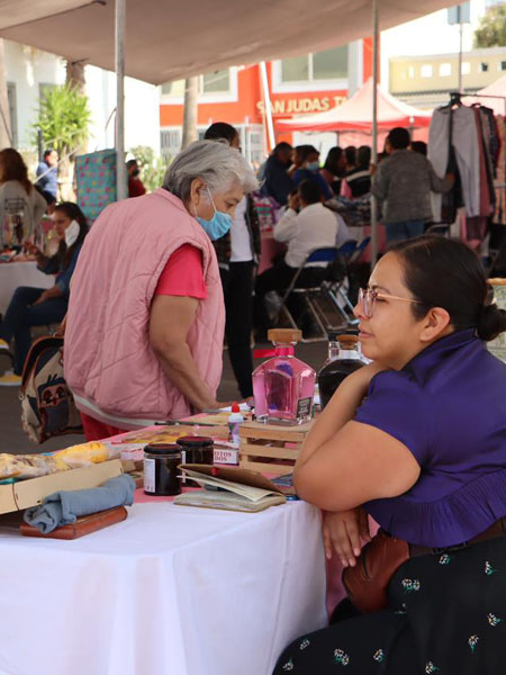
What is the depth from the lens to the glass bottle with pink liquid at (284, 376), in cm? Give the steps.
Opposite edges: (284, 328), (284, 424)
True size across the view ≈ 20.8 cm
Size in pixels = 424 - 328 = 96 px
Focal length ≈ 1190 px
Depth = focal length × true size / size in pixels = 1190 × 20.8 / 96 = 257.8 cm
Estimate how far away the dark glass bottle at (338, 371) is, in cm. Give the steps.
Opposite edges: (353, 334), (321, 408)
True size across the view ≈ 18.9 cm
Size in pixels = √((353 - 321)² + (408 - 334)²) = 81 px
Depth = focal length × true size / size in pixels = 1190 × 18.9 / 81 = 277.7 cm
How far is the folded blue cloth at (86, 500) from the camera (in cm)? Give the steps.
Opposite edges: (23, 522), (135, 484)
True size across the view ≈ 19.7 cm
Size in pixels = √((135 - 23)² + (522 - 484)²) = 118 px
Depth = focal length × true size / size in pixels = 1190 × 19.7 / 118 = 198.7 cm
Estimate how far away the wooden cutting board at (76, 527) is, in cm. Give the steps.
Opposite edges: (20, 533), (128, 515)
True size across the view ≈ 18.2 cm
Size in pixels = √((128 - 20)² + (533 - 515)²) = 109 px
Depth = focal length × true size / size in pixels = 1190 × 18.2 / 109 = 198.7 cm
